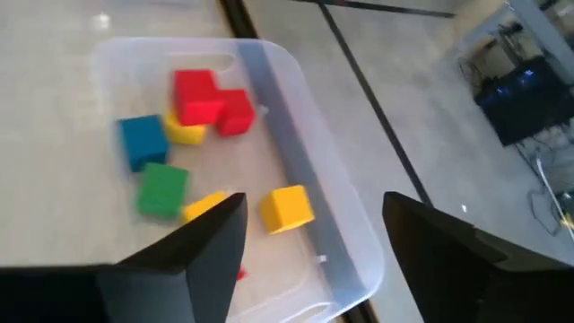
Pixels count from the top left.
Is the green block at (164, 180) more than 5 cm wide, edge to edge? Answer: no
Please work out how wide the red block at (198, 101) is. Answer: about 3.2 cm
